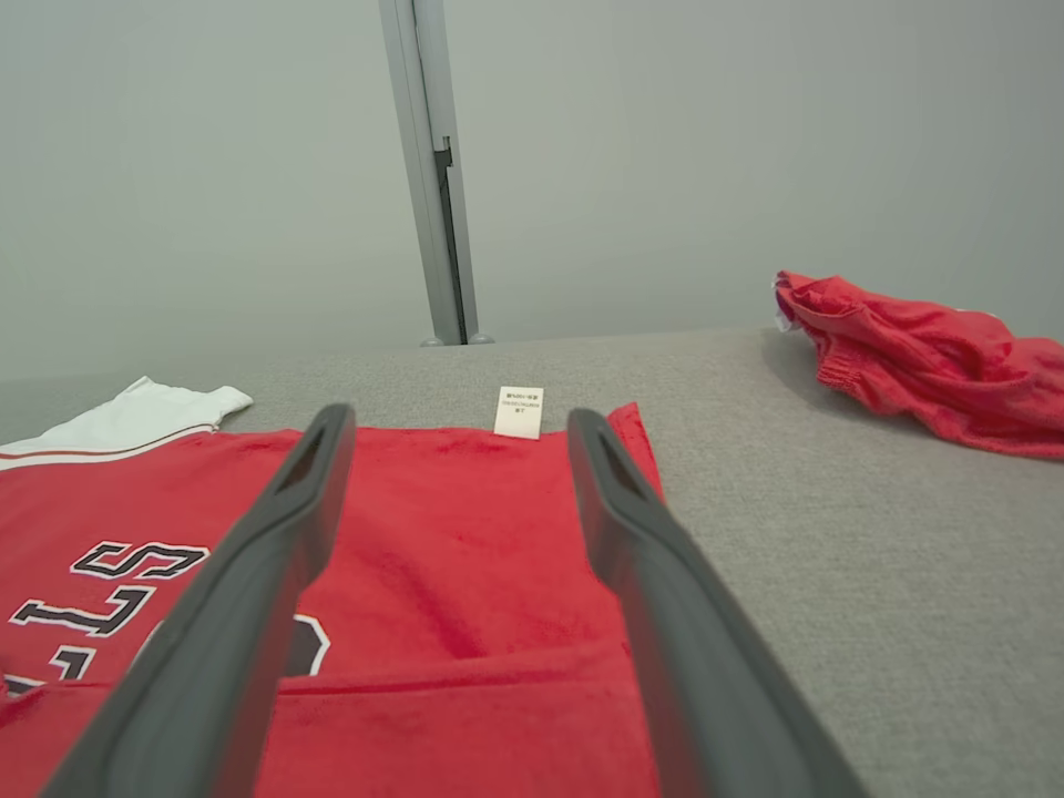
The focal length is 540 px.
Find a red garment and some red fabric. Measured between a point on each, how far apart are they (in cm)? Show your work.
Red garment: pixel (467, 699), depth ≈ 18.1 cm
Red fabric: pixel (930, 361), depth ≈ 28.1 cm
Difference in the image plane ≈ 27.3 cm
Depth difference = 28.1 - 18.1 = 10.0 cm
Distance = √(difference in the image plane² + depth difference²) = √(27.3² + 10.0²) = 29.1 cm
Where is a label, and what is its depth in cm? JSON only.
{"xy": [521, 400], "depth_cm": 31.9}
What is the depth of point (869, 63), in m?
0.56
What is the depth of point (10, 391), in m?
0.54
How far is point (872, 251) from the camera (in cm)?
65.5
